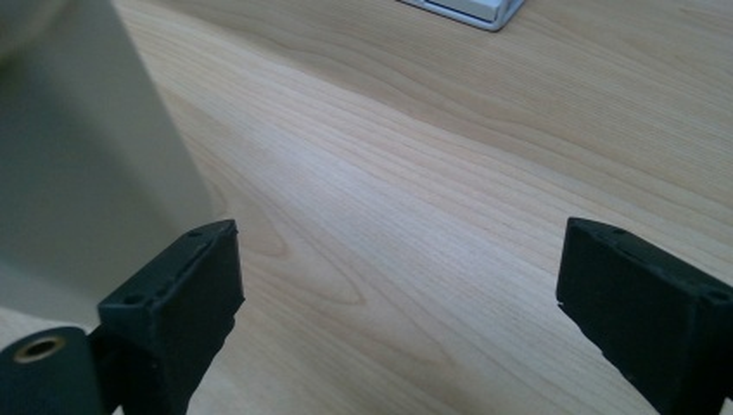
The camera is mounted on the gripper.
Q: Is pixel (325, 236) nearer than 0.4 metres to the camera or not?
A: Yes.
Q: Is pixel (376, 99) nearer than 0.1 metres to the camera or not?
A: No.
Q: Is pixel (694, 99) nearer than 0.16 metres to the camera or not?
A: No.
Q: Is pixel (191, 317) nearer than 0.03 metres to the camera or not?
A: No.
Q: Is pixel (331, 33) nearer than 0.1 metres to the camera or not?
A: No.
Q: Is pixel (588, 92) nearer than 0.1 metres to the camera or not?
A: No.
